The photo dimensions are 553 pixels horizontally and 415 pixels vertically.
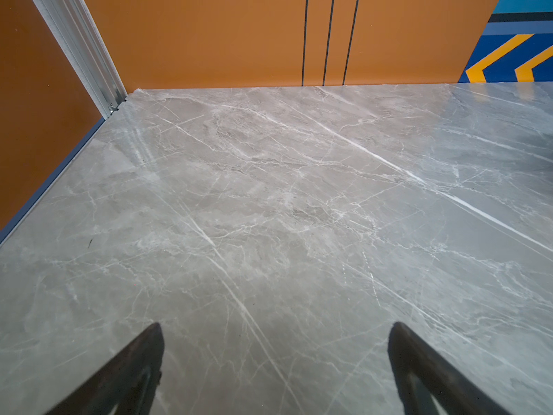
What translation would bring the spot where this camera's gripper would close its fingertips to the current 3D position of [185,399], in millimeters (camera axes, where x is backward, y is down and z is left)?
(-43, 55, 54)

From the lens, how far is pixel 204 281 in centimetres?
18.3

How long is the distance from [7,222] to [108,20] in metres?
0.300

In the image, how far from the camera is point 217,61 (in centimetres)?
38.7

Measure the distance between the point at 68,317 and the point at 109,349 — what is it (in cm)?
4.3

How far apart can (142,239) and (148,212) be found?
3.0cm

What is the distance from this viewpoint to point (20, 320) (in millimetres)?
169

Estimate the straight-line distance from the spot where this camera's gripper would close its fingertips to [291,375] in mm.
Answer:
67

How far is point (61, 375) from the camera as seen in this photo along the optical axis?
0.148m

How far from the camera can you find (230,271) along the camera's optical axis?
18.7 cm

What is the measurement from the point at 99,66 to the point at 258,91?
24.9 centimetres

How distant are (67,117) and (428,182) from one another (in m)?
0.464

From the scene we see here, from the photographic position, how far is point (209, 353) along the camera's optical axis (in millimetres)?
152

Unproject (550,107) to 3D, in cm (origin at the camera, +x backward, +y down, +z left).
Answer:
(-32.9, -13.7, -40.2)

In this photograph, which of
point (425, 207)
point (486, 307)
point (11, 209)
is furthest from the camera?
point (11, 209)

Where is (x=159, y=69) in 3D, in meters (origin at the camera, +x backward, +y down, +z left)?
(-0.394, -0.218, 0.198)

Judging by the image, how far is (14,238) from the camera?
0.216 metres

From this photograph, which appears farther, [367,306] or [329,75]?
[329,75]

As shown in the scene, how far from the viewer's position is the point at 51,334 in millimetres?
163

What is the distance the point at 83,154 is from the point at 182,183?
15.5 centimetres

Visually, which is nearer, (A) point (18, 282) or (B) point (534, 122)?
(A) point (18, 282)

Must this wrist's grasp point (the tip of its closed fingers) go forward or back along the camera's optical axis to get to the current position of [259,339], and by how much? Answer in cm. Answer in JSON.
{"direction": "forward", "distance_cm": 6.1}

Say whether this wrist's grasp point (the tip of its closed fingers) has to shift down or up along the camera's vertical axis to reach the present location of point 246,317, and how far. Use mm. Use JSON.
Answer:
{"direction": "down", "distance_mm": 22}

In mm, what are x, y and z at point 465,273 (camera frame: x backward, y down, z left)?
(-179, 48, -148)

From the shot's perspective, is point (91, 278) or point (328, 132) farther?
point (328, 132)

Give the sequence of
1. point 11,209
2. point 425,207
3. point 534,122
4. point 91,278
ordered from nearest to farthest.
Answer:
point 91,278, point 425,207, point 11,209, point 534,122

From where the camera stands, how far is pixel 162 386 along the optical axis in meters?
0.142
